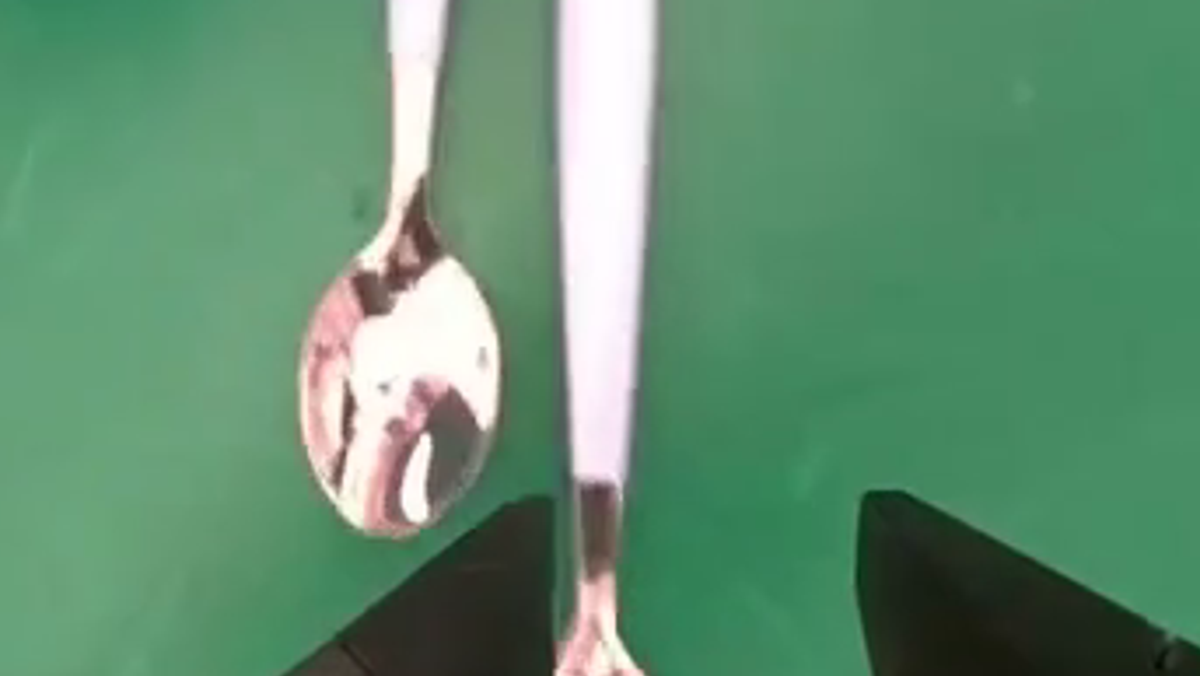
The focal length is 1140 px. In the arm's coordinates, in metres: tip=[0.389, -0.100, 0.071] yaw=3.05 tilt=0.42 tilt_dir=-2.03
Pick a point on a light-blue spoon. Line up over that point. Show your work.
Light-blue spoon: at (603, 348)
Going straight down, the gripper lands at: (597, 499)
Offset right in the picture ≈ 0.001 m
Offset up in the picture ≈ 0.023 m
Picture right, in the arm's axes = (cos(yaw), sin(yaw)) = (cos(3.05), sin(3.05)) = (-0.996, 0.091)
Picture up, in the arm's axes = (-sin(yaw), cos(yaw)) = (-0.091, -0.996)
Move = offset right × picture right + offset up × picture up = 0.001 × (-0.996, 0.091) + 0.023 × (-0.091, -0.996) = (-0.003, -0.023) m
New position = tip + move = (0.389, -0.100) + (-0.003, -0.023) = (0.386, -0.123) m
Length of the move = √((-0.003)² + (-0.023)²) = 0.023 m
Already lined up (within 0.02 m)? 0.023 ≥ 0.02, so no
